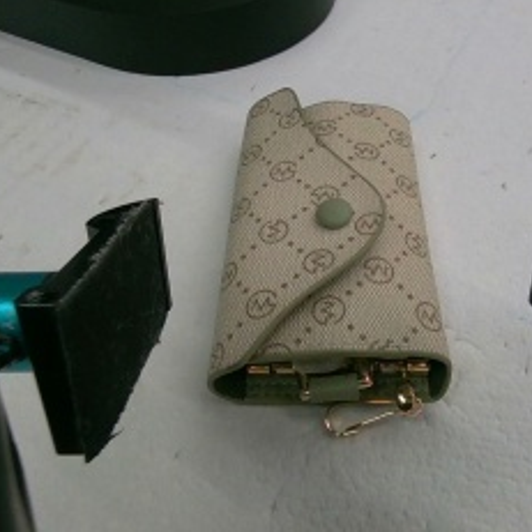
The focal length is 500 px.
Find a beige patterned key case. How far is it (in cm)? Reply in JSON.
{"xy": [330, 325], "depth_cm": 12.5}
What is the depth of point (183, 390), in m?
0.141
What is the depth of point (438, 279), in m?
0.161
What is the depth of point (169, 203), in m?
0.184
